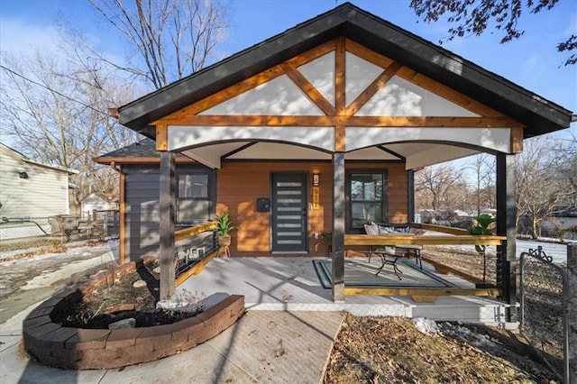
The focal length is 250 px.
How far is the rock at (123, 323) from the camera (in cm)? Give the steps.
Edges: (108, 325), (136, 322)
Real size: about 31.3 cm
Size in the image = sqrt((136 - 108)^2 + (325 - 322)^2) = 28 px
Depth = focal length * real size / size in the image = 250 * 31.3 / 28 = 279.5 cm
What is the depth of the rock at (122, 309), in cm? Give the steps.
Edges: (106, 310), (135, 305)
Real size: about 39.2 cm
Size in the image = sqrt((135 - 106)^2 + (310 - 305)^2) = 29 px
Depth = focal length * real size / size in the image = 250 * 39.2 / 29 = 337.9 cm
